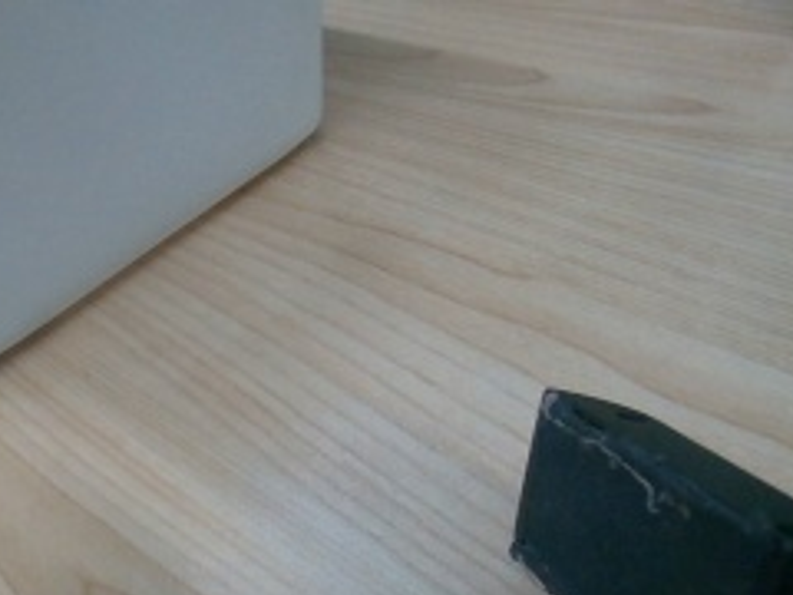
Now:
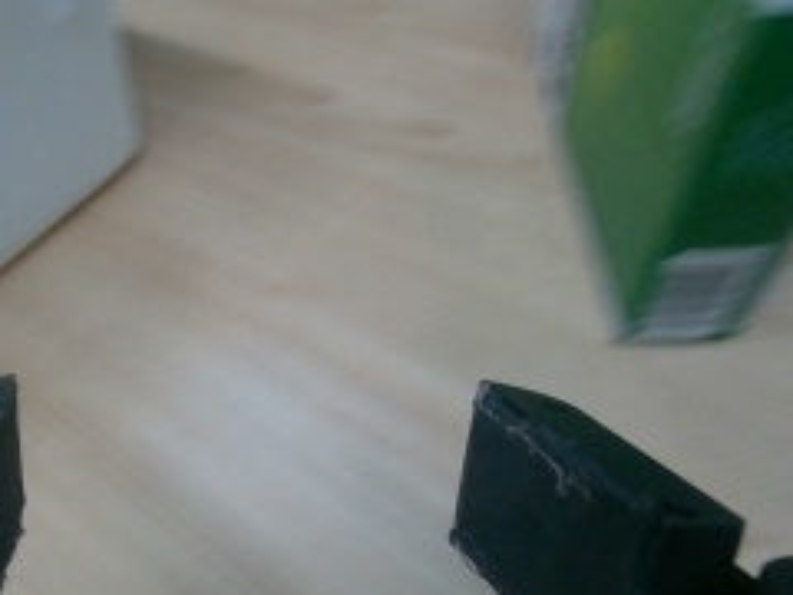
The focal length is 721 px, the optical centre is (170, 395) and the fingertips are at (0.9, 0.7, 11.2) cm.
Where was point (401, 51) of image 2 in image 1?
[624, 31]
